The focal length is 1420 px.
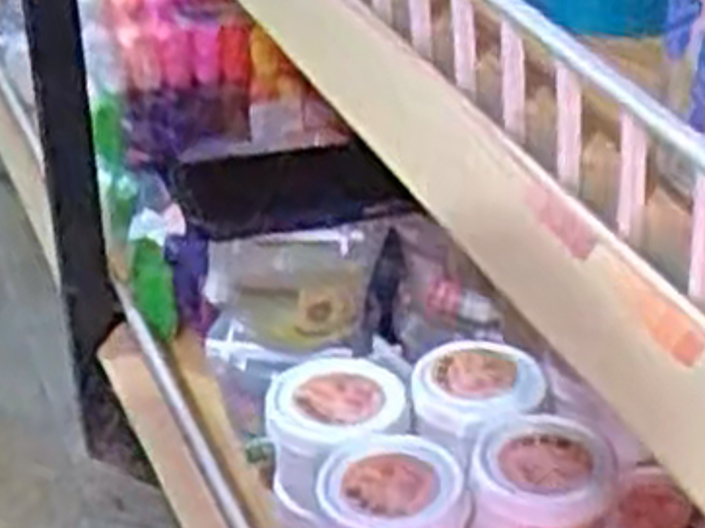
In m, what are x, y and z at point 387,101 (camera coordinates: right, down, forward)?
(0.011, -0.048, 0.428)

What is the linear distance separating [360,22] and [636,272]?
16.7cm

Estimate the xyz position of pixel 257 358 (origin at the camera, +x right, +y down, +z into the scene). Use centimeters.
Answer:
(-5.4, 5.5, 84.1)

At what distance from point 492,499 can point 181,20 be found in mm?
614

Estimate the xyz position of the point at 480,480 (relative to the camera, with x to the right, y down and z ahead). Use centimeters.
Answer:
(5.8, 9.8, 63.4)

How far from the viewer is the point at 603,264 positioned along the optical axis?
32.8 cm

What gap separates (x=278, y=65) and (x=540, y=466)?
0.55 meters

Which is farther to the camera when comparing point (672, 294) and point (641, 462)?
point (641, 462)

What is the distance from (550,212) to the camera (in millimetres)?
349

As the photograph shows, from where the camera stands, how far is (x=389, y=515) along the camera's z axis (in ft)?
2.00

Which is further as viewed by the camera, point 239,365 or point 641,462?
point 239,365

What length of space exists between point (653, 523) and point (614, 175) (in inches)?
13.57

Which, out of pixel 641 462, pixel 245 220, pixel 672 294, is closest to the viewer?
pixel 672 294

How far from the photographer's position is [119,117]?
3.531 ft

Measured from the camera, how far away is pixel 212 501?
0.84 meters

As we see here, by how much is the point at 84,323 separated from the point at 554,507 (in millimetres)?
518

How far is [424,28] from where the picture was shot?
439mm

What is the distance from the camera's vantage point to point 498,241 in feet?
1.16

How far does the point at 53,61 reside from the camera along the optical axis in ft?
3.22

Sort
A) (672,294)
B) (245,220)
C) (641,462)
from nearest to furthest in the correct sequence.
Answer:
1. (672,294)
2. (641,462)
3. (245,220)

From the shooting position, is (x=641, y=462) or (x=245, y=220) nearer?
(x=641, y=462)

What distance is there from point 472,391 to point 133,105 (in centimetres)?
48.9

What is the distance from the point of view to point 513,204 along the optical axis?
357 mm
